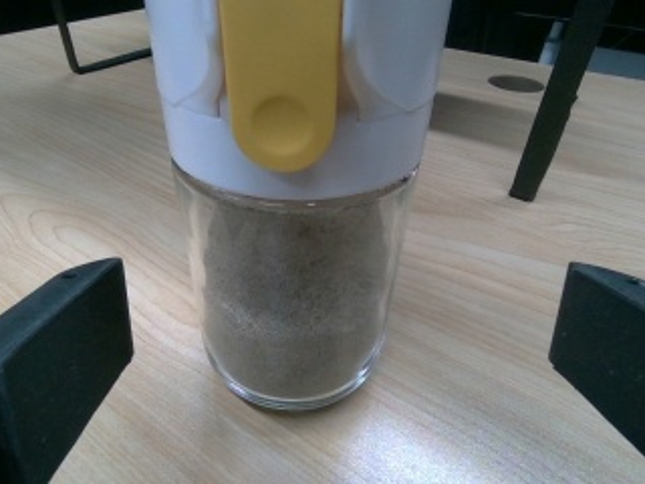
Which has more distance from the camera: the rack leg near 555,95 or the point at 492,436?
The rack leg near 555,95
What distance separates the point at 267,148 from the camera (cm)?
6.9 cm
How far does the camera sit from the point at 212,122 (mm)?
79 mm
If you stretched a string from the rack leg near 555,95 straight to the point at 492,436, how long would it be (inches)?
6.7 in
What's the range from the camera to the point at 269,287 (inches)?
4.1 in
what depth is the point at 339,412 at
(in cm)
14.1 cm
